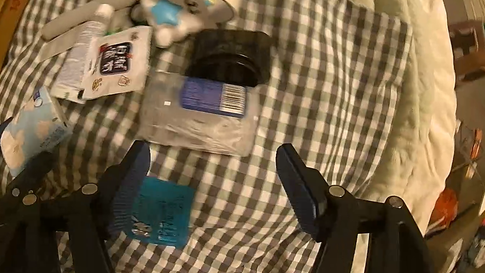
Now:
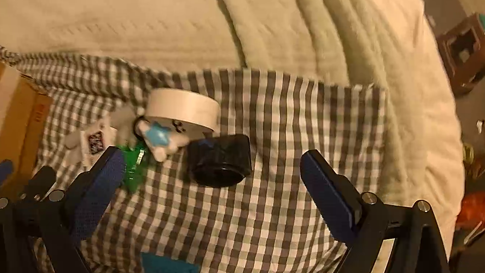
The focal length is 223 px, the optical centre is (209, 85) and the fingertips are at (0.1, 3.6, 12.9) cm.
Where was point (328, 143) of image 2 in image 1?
[349, 66]
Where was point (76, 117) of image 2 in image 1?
[61, 3]
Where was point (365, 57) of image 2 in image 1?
out of view
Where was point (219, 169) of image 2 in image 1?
[233, 62]
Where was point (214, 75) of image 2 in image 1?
out of view
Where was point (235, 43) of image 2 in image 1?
out of view
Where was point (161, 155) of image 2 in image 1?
[165, 40]
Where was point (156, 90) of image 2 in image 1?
out of view
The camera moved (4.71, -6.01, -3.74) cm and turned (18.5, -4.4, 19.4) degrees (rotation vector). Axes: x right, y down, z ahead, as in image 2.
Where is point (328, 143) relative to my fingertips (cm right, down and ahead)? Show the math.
In image 1: (349, 66)
Lens distortion: too large to triangulate
Depth by eye ≈ 20.7 cm
Right of the camera ≈ 12.7 cm
Down from the camera ≈ 6.1 cm
Offset = (right, down, depth) - fingertips = (12.7, 6.1, 20.7) - (0.1, 3.6, 12.9) = (12.6, 2.5, 7.8) cm
Would closing now pinch that exact spot? no
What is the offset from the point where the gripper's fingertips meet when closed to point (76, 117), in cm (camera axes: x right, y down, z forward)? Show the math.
In image 1: (61, 3)
Lens distortion: too large to triangulate
Depth by eye ≈ 28.3 cm
Right of the camera ≈ -19.4 cm
Down from the camera ≈ 4.6 cm
Offset = (right, down, depth) - fingertips = (-19.4, 4.6, 28.3) - (0.1, 3.6, 12.9) = (-19.5, 1.0, 15.4) cm
Would closing now pinch that exact spot? no
